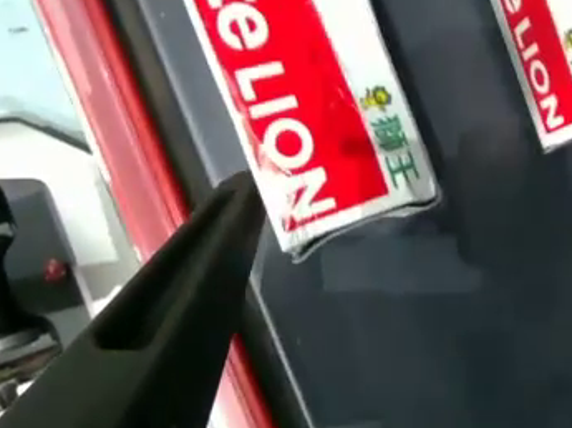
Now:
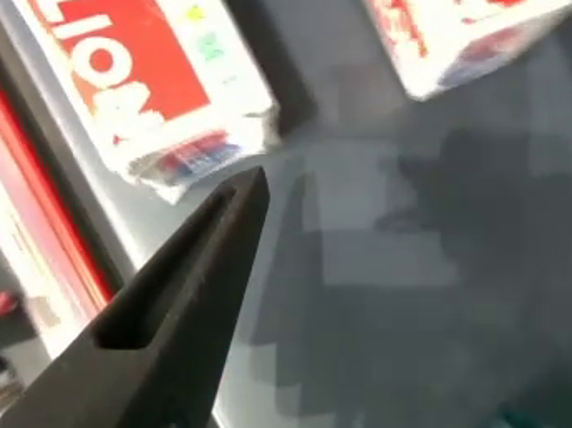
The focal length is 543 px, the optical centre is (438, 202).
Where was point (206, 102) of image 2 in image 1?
[381, 193]
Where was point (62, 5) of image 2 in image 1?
[255, 84]
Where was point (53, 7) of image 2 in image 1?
[247, 85]
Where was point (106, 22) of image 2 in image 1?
[293, 103]
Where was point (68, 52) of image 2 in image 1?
[260, 133]
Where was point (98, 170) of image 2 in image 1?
hidden
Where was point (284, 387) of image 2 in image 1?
out of view
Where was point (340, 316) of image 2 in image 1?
[442, 380]
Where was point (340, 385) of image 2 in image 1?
out of view
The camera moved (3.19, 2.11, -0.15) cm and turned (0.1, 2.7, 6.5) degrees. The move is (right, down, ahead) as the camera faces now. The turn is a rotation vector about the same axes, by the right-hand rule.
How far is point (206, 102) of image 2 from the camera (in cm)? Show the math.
Match in image 1: (381, 193)
Lens distortion: small
With the camera's turn undone = (381, 193) rotated by (-0.1, -2.7, -6.5) degrees = (354, 202)
Disparity in x = 354 - 206 = 148 px
Pixels from centre = 354 - 438 = -84 px
Depth = (focal length * move right - pixels from centre * move ahead) / disparity = (543 * 3.19 - (-84) * (-0.15)) / 148 = (1732.17 - 12.6) / 148 = 1719.57 / 148 = 11.6 cm
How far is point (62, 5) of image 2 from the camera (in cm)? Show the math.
Match in image 1: (255, 84)
Lens distortion: small
With the camera's turn undone = (255, 84) rotated by (-0.1, -2.7, -6.5) degrees = (214, 106)
Disparity in x = 214 - 62 = 152 px
Pixels from centre = 214 - 438 = -224 px
Depth = (focal length * move right - pixels from centre * move ahead) / disparity = (543 * 3.19 - (-224) * (-0.15)) / 152 = (1732.17 - 33.6) / 152 = 1698.57 / 152 = 11.2 cm
